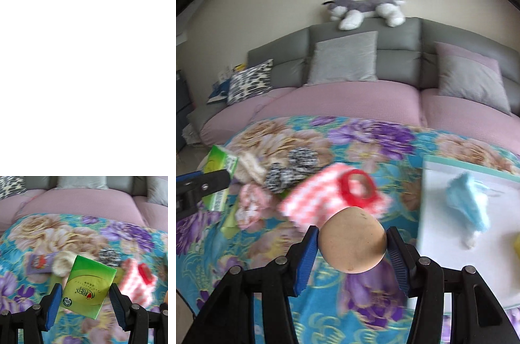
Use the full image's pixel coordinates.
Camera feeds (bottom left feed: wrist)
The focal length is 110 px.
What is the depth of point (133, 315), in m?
0.07
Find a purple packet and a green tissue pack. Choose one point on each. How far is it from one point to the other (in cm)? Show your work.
Purple packet: pixel (38, 263), depth ~ 26.3 cm
Green tissue pack: pixel (88, 286), depth ~ 11.4 cm
Offset across the image ~ 12.2 cm
Depth offset = 26.3 - 11.4 = 14.9 cm
Straight-line distance = sqrt(offset across the image**2 + depth offset**2) = sqrt(12.2**2 + 14.9**2) = 19.3 cm
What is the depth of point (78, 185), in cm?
69.5
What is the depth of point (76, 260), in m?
0.12
